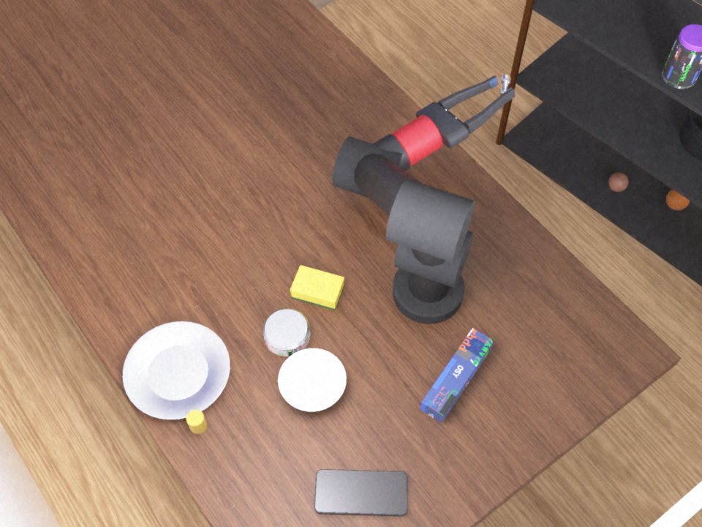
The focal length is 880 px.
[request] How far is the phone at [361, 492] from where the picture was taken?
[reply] Close to 1.47 m.
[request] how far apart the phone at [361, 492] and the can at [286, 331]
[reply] Roughly 0.32 m.
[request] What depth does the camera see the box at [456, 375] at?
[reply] Estimated at 1.55 m.
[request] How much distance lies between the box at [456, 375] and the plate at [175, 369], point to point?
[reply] Estimated: 0.50 m.
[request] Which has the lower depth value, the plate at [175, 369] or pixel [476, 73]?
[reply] That's the plate at [175, 369].
